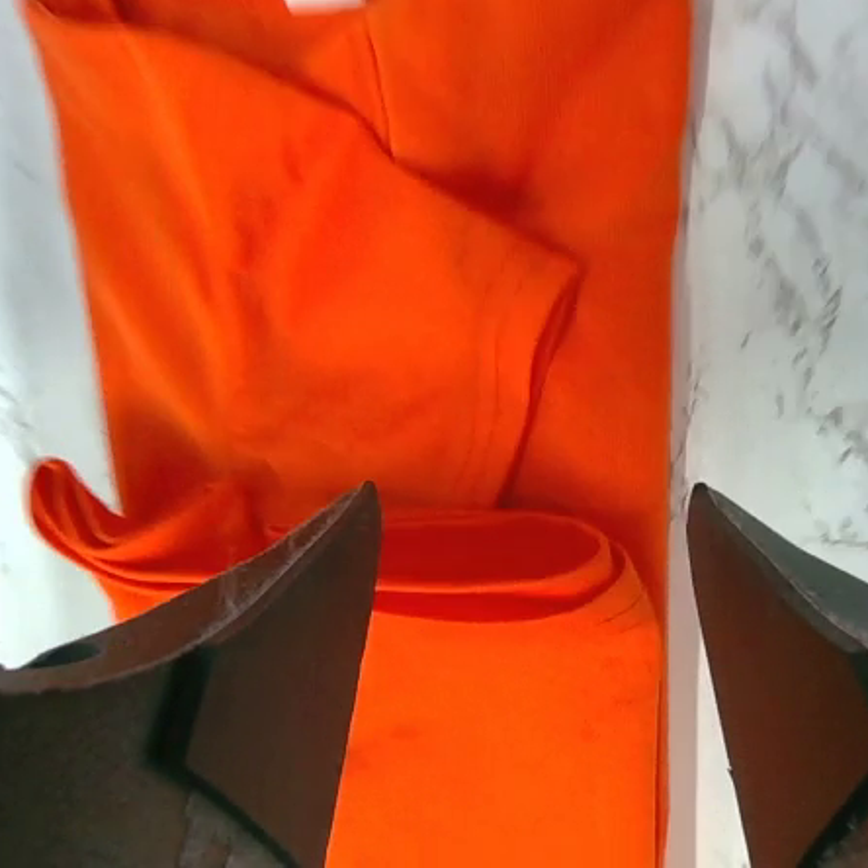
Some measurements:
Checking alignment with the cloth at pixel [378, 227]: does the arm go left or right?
left
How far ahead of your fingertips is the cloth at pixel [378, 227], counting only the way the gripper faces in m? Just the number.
0.099
